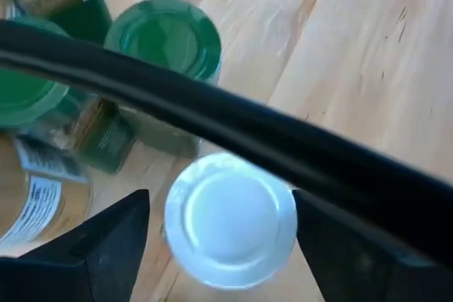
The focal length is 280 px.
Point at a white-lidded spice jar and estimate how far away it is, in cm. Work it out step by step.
Position in the image: (231, 218)
Endpoints: (168, 194), (290, 255)
Size in the image = sqrt((290 - 168)^2 + (255 - 194)^2) = 136 px
Physical size: about 4.2 cm
Distance from the camera = focal length * physical size / size in the image = 280 * 4.2 / 136 = 8.6 cm
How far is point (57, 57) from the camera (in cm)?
4.8
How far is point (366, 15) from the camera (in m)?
0.23
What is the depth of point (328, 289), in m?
0.08
